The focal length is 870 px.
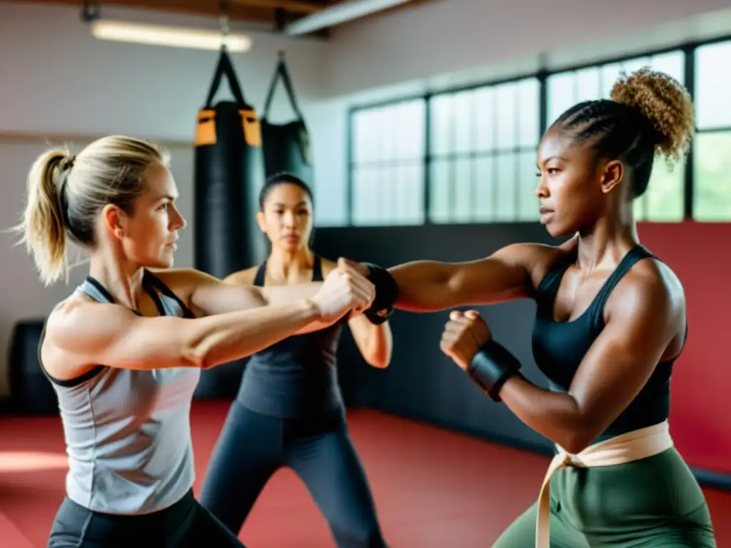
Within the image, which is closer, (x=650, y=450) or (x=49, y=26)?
(x=650, y=450)

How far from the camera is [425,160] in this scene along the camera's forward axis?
23.3 feet

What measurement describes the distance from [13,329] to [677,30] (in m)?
5.15

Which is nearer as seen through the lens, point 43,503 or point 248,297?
point 248,297

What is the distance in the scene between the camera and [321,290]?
178 cm

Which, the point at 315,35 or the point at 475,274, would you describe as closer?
the point at 475,274

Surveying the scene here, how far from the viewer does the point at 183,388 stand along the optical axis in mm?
1760

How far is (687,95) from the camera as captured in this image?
5.85ft

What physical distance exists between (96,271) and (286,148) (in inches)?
191

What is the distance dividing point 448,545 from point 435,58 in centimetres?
400

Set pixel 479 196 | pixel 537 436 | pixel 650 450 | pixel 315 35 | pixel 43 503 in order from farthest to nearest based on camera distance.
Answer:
pixel 315 35, pixel 479 196, pixel 537 436, pixel 43 503, pixel 650 450

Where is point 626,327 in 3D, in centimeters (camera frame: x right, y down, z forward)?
(46, 10, 154)

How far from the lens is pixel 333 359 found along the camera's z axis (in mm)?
2867

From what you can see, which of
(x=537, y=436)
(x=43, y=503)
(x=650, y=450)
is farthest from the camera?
(x=537, y=436)

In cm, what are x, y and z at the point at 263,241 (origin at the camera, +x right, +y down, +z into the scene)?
(-73, -23, 626)

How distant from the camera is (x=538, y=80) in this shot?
6.00m

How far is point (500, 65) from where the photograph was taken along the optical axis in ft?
19.6

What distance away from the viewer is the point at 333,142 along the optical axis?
803cm

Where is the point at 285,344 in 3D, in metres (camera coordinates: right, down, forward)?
(-0.25, 0.22, 2.77)

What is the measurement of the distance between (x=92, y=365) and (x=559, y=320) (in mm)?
934

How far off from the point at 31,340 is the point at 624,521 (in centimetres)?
563

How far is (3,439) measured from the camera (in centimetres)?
554

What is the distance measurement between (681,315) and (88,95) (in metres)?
6.10
